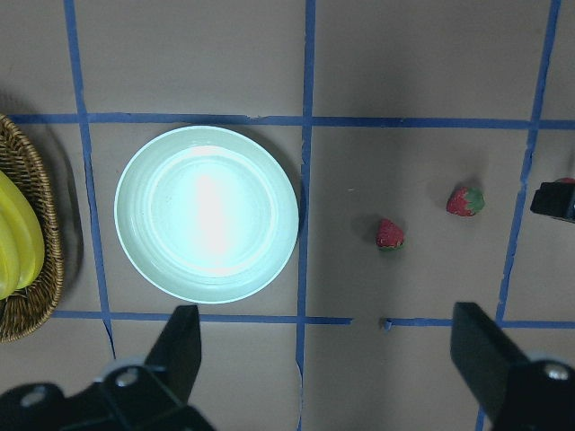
<question>the pale mint plate, width
Report lengths in mm. Just the number.</question>
<answer>196</answer>
<question>From the camera, how far is the strawberry at (465, 202), in mm? Just the number.</question>
<answer>435</answer>
